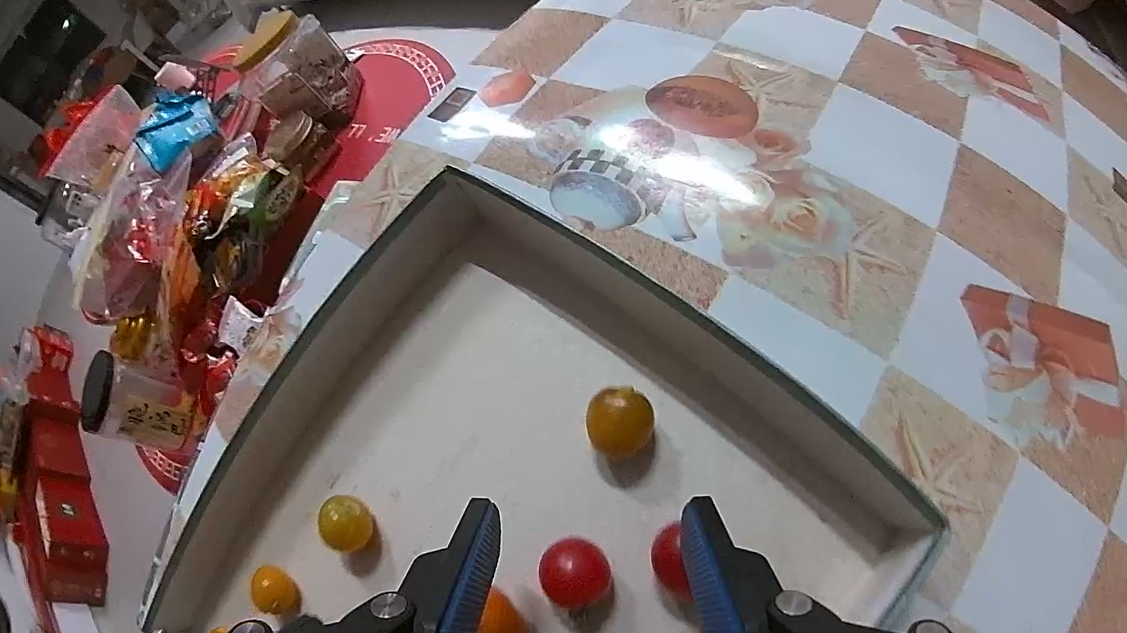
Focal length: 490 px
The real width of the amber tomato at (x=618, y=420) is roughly 2.1 cm.
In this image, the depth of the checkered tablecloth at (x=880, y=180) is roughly 16.3 cm.
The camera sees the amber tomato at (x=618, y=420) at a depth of 14.6 cm.
